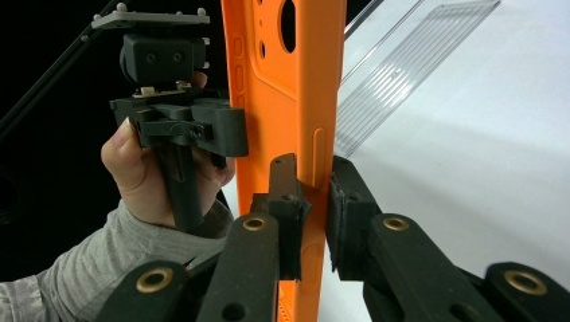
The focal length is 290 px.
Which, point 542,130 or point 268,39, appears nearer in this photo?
point 268,39

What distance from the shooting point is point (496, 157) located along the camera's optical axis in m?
0.22

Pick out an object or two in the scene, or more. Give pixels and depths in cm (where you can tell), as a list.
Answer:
- case (289, 94)
- tray (405, 81): 34.4 cm

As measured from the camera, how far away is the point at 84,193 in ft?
4.20

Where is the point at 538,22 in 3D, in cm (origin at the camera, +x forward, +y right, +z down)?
(26.7, 23.3, -12.7)

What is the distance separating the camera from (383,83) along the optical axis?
0.37m

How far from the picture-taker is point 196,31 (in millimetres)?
227

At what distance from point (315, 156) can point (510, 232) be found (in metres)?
0.17

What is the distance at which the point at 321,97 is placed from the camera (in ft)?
0.24

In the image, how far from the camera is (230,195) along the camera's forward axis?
46.3 centimetres

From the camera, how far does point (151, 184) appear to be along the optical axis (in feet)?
0.74

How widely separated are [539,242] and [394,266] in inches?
6.79

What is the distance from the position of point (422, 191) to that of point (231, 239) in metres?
0.22

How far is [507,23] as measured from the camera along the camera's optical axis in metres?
0.29

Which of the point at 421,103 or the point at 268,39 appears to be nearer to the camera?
the point at 268,39

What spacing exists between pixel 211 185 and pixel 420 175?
0.18 meters

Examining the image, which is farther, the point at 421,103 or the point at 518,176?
the point at 421,103

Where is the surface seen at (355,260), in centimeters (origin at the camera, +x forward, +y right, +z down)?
(7.7, 1.9, 2.6)
